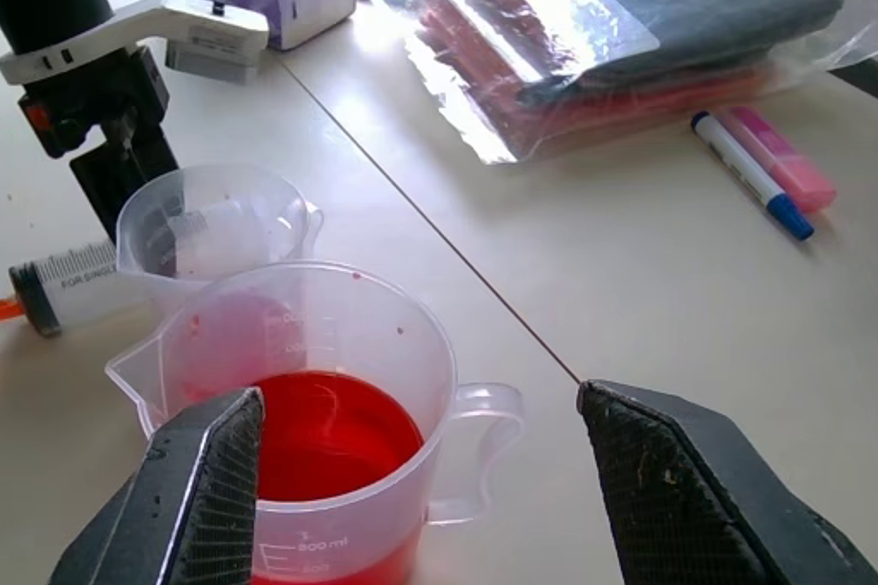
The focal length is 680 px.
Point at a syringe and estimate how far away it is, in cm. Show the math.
Location: (76, 287)
Endpoints: (36, 259), (58, 333)
Apparent size = √((58 - 36)² + (333 - 259)²) = 77 px
Physical size ≈ 3.7 cm
Distance from the camera = focal length × physical size / apparent size = 680 × 3.7 / 77 = 32.7 cm
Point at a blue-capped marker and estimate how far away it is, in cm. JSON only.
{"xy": [731, 153], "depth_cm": 44.2}
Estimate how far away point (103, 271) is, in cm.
32.9
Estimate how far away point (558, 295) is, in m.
0.37
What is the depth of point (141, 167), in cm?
30.9
